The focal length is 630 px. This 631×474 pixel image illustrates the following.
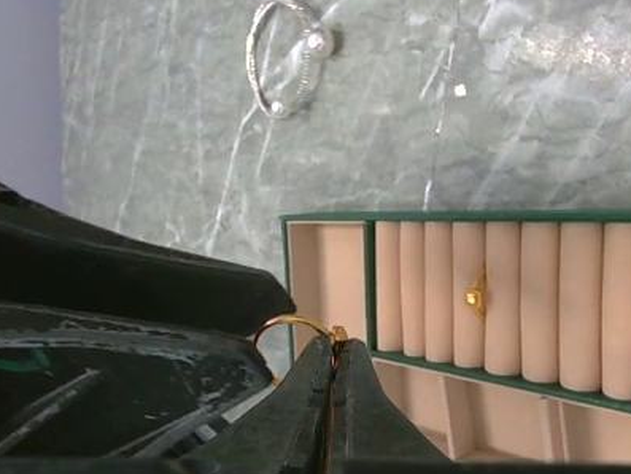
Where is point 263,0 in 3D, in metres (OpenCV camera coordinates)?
(-0.031, -0.141, 0.385)

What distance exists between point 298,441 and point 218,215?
372mm

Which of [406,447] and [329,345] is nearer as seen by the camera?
[406,447]

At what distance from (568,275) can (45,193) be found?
0.624 metres

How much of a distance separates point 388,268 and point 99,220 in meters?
0.410

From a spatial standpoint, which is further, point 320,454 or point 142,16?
point 142,16

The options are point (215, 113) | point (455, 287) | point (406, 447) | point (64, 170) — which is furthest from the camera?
point (64, 170)

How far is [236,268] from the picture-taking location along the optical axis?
164mm

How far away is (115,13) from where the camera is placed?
54.8 centimetres

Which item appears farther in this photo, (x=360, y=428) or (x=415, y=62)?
(x=415, y=62)

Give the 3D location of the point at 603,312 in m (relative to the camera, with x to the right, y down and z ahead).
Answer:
(0.102, 0.027, 0.214)

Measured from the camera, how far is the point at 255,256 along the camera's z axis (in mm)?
415

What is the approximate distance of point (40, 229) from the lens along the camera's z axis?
6.55 inches

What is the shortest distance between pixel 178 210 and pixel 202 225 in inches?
1.48

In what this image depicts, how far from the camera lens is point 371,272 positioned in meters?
0.299

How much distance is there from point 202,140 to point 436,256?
0.239 meters

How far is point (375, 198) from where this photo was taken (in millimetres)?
324

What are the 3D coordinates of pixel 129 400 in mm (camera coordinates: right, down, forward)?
(-43, 38, 147)

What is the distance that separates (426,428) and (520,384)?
0.254ft

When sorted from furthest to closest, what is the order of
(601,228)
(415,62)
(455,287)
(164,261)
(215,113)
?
1. (215,113)
2. (415,62)
3. (455,287)
4. (601,228)
5. (164,261)

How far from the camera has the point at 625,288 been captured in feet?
0.676

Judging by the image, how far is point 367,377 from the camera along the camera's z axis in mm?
113

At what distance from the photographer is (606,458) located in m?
0.228
